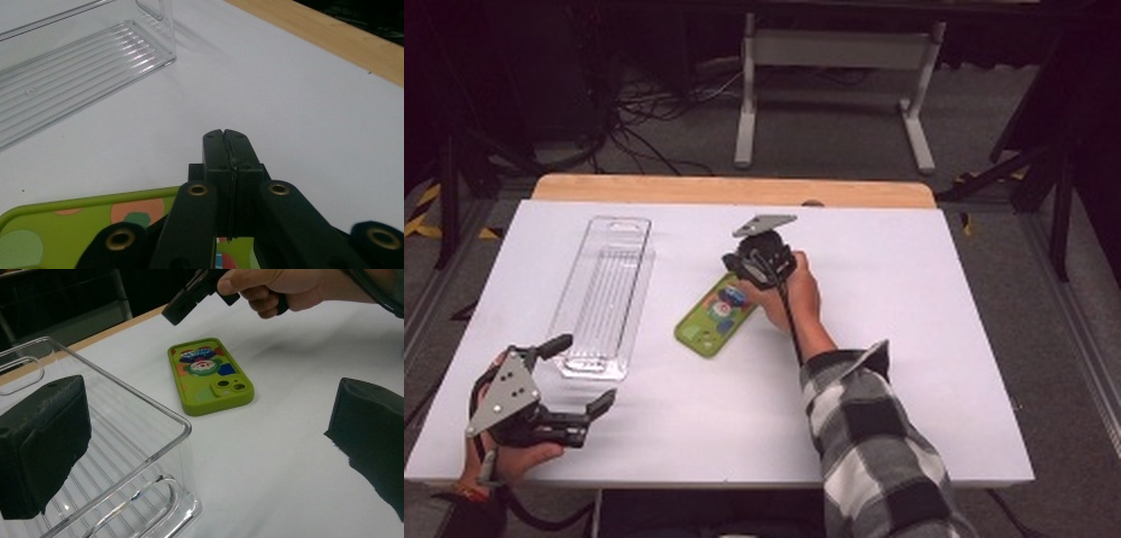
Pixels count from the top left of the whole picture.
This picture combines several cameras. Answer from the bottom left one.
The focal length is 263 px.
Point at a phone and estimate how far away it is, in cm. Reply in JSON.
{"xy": [208, 376], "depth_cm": 30.1}
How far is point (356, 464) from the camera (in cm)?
8.0
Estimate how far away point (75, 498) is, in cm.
20.0
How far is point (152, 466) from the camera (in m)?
0.125
